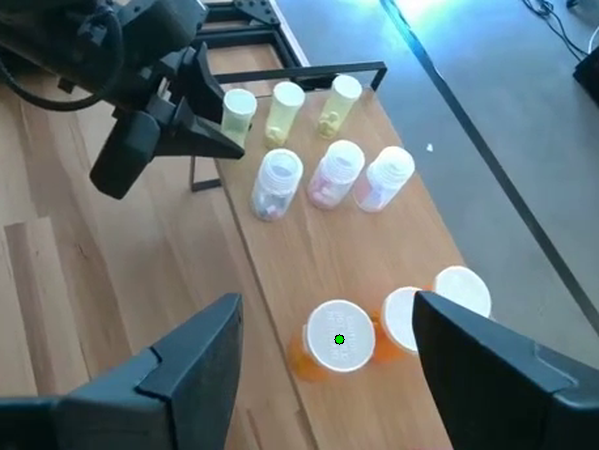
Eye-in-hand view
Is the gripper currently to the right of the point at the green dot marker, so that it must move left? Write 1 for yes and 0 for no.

0

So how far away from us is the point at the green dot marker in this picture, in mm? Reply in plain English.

It's about 267mm away.

